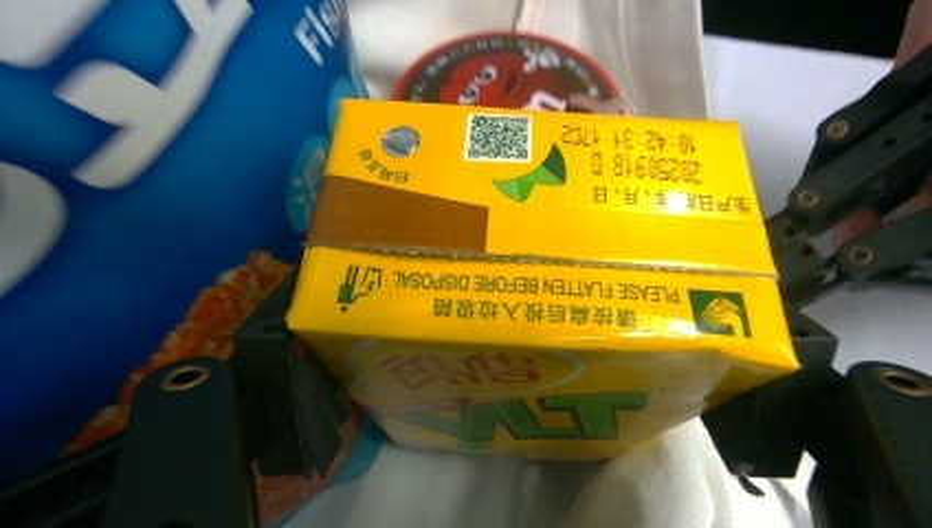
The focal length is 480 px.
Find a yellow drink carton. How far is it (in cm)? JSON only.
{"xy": [537, 287], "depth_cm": 5.6}
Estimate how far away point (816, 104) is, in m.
0.229
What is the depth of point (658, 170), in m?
0.062
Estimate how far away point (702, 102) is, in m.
0.141
